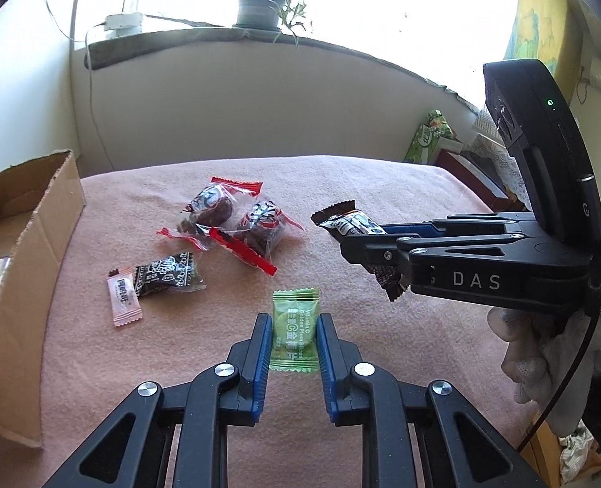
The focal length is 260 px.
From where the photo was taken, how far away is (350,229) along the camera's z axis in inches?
6.65

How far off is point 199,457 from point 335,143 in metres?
0.865

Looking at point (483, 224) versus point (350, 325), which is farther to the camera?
point (350, 325)

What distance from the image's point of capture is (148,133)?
54.7cm

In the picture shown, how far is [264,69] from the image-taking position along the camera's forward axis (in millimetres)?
557

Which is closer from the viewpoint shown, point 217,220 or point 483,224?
point 483,224

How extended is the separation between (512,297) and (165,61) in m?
0.724

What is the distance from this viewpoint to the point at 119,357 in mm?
116

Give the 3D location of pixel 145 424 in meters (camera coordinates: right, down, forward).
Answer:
(-0.041, 0.048, 0.046)

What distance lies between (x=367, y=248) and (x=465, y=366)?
0.132 meters

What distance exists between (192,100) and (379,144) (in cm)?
65.6

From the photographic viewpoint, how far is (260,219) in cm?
17.8

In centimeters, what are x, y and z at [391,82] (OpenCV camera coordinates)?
(30.7, -54.4, 69.9)

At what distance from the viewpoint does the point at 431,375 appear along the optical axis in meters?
0.148

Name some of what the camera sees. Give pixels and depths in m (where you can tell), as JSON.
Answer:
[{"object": "open cardboard box", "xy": [28, 245]}, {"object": "small black candy", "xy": [168, 274], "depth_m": 0.152}, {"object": "light green plum-slice candy", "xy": [294, 324], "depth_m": 0.112}, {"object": "green box", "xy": [428, 137], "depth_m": 0.839}, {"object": "potted plant", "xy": [257, 8]}, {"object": "pink sachet", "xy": [123, 303], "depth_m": 0.138}]

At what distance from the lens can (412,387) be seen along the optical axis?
6.9 centimetres

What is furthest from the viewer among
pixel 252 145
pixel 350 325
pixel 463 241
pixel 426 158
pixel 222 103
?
pixel 426 158

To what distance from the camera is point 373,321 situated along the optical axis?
0.175 m
